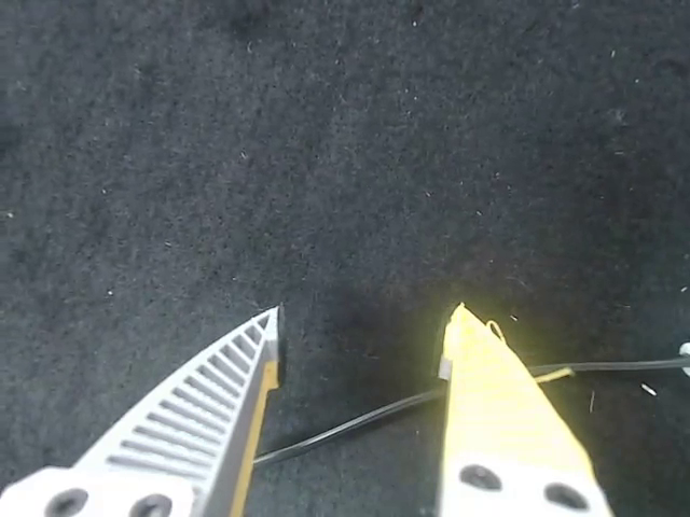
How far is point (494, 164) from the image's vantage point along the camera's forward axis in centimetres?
14.6

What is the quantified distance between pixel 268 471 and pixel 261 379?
0.058 m

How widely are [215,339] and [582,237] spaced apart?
11.3 centimetres

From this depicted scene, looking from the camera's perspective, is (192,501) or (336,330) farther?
(336,330)

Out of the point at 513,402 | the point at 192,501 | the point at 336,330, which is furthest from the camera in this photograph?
the point at 336,330

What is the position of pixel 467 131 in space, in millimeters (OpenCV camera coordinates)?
(40, -35, 147)

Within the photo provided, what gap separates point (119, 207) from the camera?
14.7 cm

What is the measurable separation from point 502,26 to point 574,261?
73 millimetres

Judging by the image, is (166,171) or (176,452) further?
(166,171)

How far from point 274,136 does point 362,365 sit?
0.240 feet

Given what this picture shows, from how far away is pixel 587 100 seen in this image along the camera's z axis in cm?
14.7

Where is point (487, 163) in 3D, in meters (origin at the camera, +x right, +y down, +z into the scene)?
(0.046, -0.026, 0.146)

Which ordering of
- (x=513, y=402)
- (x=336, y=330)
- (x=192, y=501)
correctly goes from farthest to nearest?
(x=336, y=330) → (x=513, y=402) → (x=192, y=501)

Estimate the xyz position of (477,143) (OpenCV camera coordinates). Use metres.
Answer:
(0.043, -0.032, 0.146)

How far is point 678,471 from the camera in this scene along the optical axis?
14.3 cm

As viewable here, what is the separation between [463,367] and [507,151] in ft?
0.244

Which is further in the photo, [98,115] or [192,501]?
[98,115]

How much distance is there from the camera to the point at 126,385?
0.145 metres

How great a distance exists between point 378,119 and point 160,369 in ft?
0.324

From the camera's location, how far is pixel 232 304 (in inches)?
5.72

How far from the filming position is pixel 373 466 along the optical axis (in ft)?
0.470

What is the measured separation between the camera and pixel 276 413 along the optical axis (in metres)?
0.144

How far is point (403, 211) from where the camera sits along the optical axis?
0.478 ft
